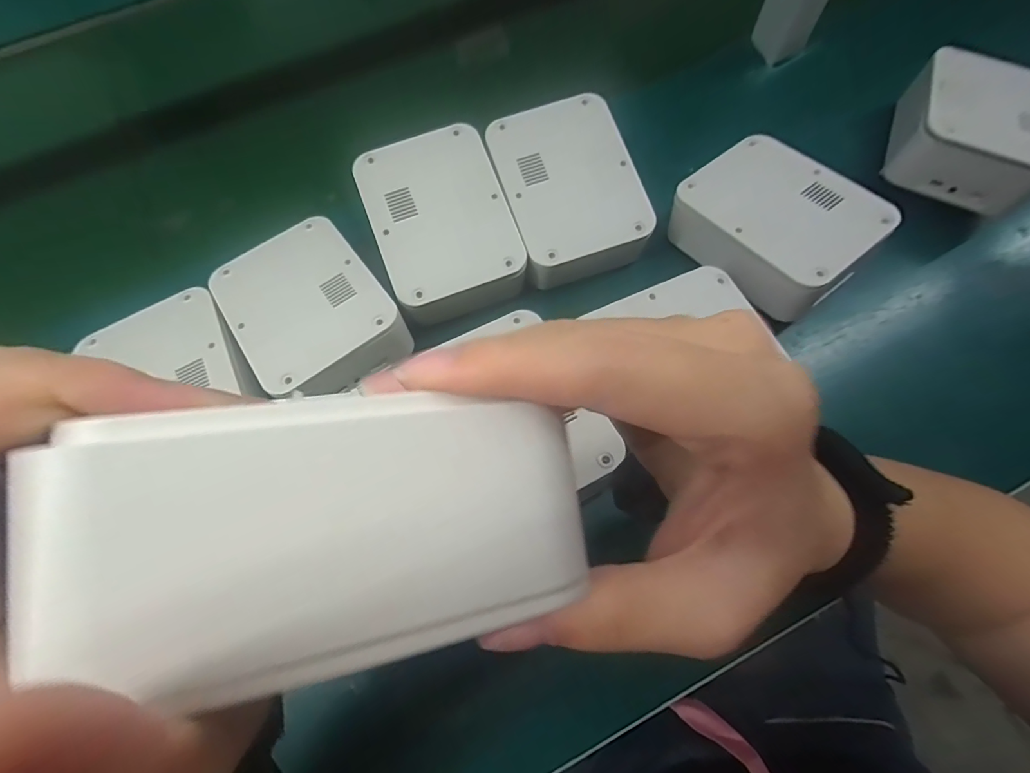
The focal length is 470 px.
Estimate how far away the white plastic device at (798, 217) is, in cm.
34.9
